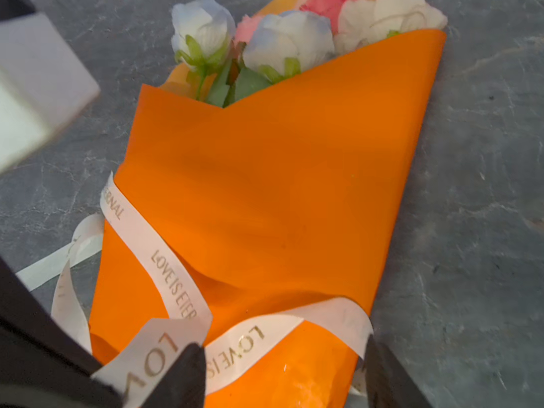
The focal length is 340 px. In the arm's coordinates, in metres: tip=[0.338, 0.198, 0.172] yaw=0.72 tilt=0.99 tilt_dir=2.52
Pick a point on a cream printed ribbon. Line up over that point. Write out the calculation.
Cream printed ribbon: at (135, 371)
Going straight down, the gripper lands at: (351, 359)
Offset right in the picture ≈ -0.065 m
Offset up in the picture ≈ -0.003 m
Picture right, in the arm's axes = (cos(yaw), sin(yaw)) = (cos(0.72), sin(0.72)) = (0.752, 0.659)
Picture up, in the arm's axes = (-sin(yaw), cos(yaw)) = (-0.659, 0.752)
Move = offset right · picture right + offset up · picture up = -0.065 · (0.752, 0.659) + (-0.003) · (-0.659, 0.752) = (-0.047, -0.045) m
Goal = tip + move = (0.338, 0.198) + (-0.047, -0.045) = (0.291, 0.153) m
Distance to move = √((-0.047)² + (-0.045)²) = 0.065 m
Already lined up (within 0.02 m)? 0.065 ≥ 0.02, so no
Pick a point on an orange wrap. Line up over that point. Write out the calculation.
Orange wrap: at (267, 185)
Going straight down, the gripper lands at: (351, 359)
Offset right in the picture ≈ -0.052 m
Offset up in the picture ≈ 0.114 m
Picture right, in the arm's axes = (cos(yaw), sin(yaw)) = (cos(0.72), sin(0.72)) = (0.752, 0.659)
Picture up, in the arm's axes = (-sin(yaw), cos(yaw)) = (-0.659, 0.752)
Move = offset right · picture right + offset up · picture up = -0.052 · (0.752, 0.659) + 0.114 · (-0.659, 0.752) = (-0.114, 0.051) m
Goal = tip + move = (0.338, 0.198) + (-0.114, 0.051) = (0.224, 0.249) m
Distance to move = √((-0.114)² + 0.051²) = 0.125 m
Already lined up (within 0.02 m)? 0.125 ≥ 0.02, so no
